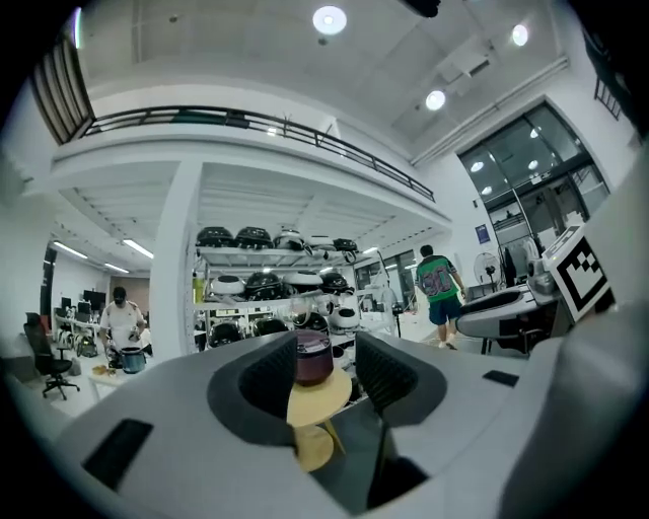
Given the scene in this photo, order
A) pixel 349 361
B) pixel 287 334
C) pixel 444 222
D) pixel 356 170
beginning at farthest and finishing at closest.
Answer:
pixel 444 222, pixel 356 170, pixel 349 361, pixel 287 334

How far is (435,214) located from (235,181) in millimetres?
4055

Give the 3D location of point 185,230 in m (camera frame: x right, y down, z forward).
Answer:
(-1.008, -0.188, 0.856)

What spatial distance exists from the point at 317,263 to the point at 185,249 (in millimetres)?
1436

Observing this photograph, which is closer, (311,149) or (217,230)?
(217,230)

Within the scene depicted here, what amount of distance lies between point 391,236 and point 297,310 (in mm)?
4028

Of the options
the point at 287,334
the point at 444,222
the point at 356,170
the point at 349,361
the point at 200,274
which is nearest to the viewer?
the point at 287,334

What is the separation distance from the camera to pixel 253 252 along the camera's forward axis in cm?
115.3

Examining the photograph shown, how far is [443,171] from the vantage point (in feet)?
12.19

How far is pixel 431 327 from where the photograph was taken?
354.8 cm

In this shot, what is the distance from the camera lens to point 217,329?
1058 mm

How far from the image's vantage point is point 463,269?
10.758 ft

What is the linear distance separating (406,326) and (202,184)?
5.50 meters

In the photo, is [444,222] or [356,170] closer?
[356,170]

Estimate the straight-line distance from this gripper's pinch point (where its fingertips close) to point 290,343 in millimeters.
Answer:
36

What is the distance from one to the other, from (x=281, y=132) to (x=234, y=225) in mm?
1781

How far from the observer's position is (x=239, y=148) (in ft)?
3.94

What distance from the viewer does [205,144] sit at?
103.4 centimetres

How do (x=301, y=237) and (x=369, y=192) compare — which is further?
(x=369, y=192)

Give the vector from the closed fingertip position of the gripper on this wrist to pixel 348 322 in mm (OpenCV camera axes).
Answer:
(208, 599, 1326)

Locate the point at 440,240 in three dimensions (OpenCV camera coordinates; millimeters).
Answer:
(3362, -479, 3900)

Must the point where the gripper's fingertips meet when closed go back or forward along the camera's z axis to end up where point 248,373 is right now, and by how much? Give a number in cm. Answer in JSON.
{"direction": "back", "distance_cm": 4.5}

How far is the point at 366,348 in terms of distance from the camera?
0.10m

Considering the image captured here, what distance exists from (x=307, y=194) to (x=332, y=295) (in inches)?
60.74

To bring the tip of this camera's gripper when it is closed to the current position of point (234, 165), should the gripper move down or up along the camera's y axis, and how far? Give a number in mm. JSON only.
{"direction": "up", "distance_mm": 887}

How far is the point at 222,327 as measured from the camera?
109.7cm

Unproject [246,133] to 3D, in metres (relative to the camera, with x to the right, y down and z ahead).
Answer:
(-0.791, -1.234, 1.177)
